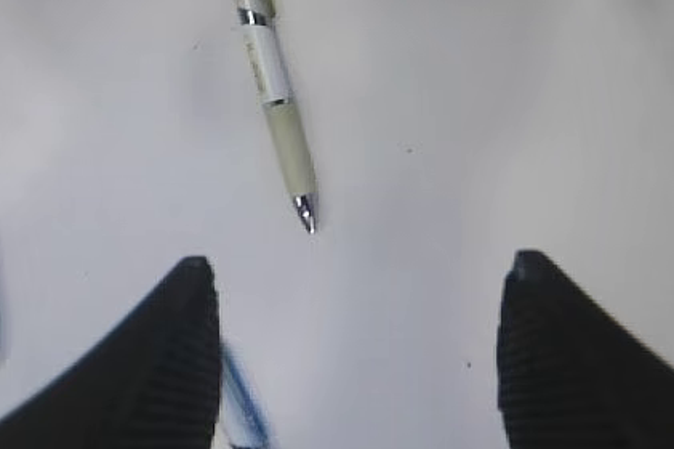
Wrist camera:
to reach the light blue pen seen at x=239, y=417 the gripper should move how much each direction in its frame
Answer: 4.4cm to the left; 16.8cm down; 13.7cm forward.
